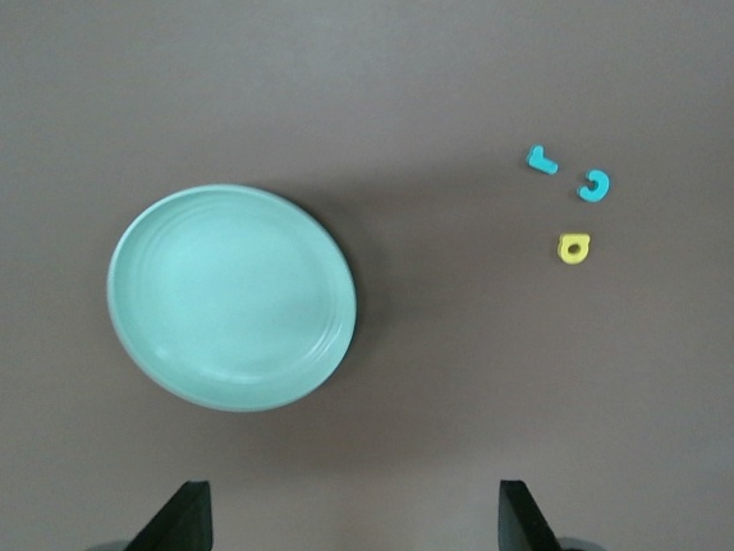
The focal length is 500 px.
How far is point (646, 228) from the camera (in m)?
0.425
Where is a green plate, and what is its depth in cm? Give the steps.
Position in the image: (232, 292)
Opposite edges: (108, 298), (354, 298)
Size in pixels = 354 − 108 = 246 px
True size ≈ 19.8 cm
Depth = focal length × true size ÷ size in pixels = 500 × 19.8 ÷ 246 = 40.2 cm
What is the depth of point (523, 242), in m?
0.424
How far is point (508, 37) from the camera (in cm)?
36.3
